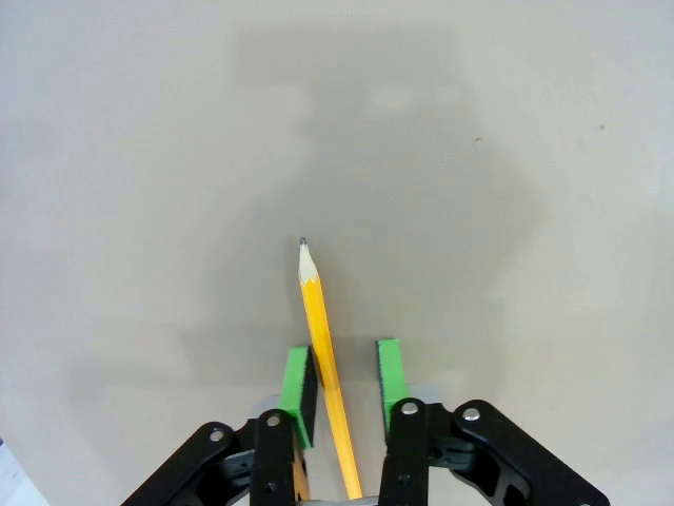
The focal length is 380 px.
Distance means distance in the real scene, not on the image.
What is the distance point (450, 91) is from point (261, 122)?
0.067m

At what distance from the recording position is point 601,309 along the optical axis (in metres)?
0.147

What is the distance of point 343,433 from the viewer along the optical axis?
0.165 metres

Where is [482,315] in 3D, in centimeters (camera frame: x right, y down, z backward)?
(5.9, 2.3, -14.9)

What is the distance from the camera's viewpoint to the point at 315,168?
0.430 feet

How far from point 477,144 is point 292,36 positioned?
0.247 ft

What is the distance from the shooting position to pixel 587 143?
0.123 metres

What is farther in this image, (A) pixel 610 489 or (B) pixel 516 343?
(A) pixel 610 489

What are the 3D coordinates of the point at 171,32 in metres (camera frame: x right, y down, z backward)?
(-0.062, -0.084, -0.114)

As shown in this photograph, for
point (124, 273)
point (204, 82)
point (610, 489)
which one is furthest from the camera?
point (610, 489)

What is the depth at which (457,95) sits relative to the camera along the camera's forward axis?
12.1cm

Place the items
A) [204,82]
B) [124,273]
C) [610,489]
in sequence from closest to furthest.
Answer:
1. [204,82]
2. [124,273]
3. [610,489]

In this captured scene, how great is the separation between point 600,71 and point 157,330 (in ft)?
0.713

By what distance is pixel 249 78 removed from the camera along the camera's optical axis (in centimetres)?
12.1

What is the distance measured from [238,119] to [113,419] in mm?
177

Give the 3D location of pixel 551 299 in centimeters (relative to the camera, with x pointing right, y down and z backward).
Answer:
(9.1, 1.7, -14.6)

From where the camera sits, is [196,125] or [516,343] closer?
[196,125]

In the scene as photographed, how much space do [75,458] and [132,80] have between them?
24.7 centimetres

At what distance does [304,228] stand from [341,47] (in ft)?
0.215

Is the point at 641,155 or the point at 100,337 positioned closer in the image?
the point at 641,155

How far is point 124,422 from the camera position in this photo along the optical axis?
0.586ft

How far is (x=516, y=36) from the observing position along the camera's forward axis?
111 mm

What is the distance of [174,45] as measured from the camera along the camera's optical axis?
0.116 metres
